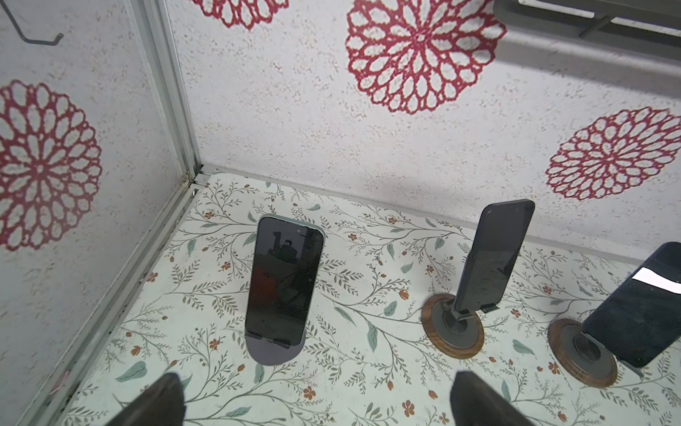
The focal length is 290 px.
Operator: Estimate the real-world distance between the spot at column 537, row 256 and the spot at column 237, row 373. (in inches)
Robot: 22.0 in
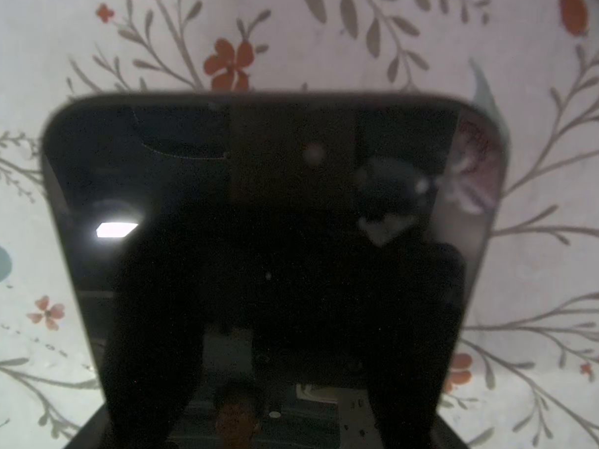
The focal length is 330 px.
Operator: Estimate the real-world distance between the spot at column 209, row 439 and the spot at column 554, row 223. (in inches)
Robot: 4.3 in
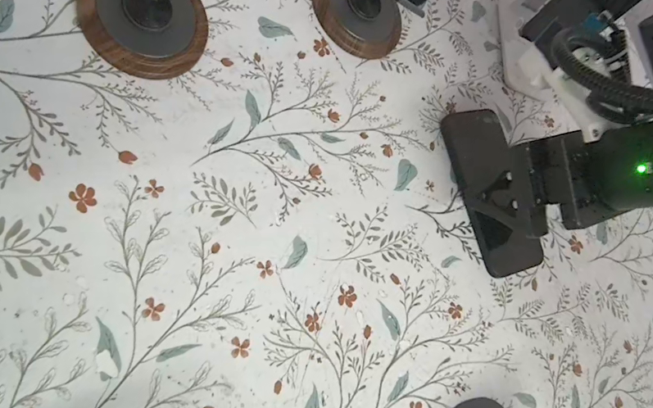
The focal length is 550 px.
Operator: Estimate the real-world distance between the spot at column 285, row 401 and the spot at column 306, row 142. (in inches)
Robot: 7.3 in
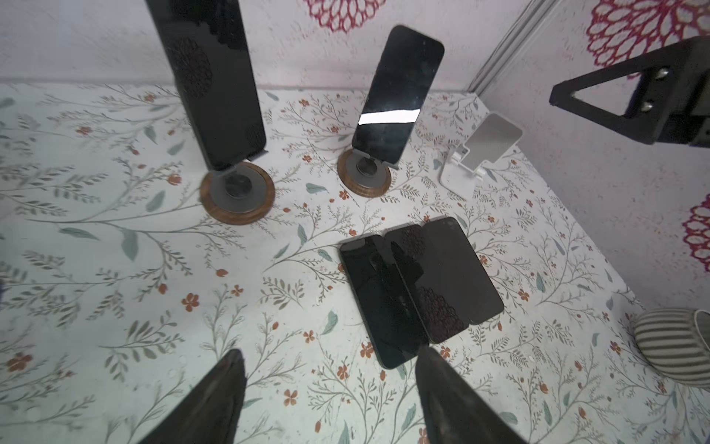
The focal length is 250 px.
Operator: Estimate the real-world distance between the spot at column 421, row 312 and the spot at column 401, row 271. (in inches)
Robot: 2.1 in
